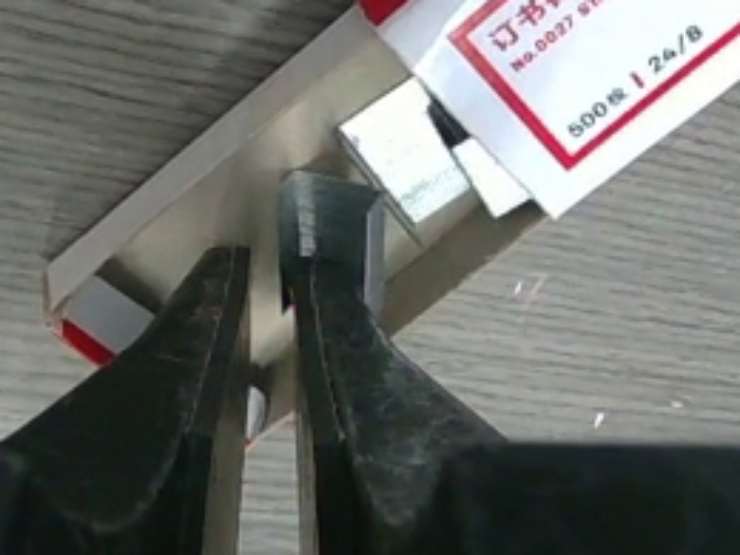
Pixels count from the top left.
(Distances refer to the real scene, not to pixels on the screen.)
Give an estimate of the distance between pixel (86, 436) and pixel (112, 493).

I'd say 13 mm.

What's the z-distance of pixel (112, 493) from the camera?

I'd estimate 73 mm.

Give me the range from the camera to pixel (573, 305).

Maybe 171 mm.

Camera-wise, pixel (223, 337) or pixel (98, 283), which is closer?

pixel (223, 337)

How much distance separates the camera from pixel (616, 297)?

Somewhere near 172 mm.

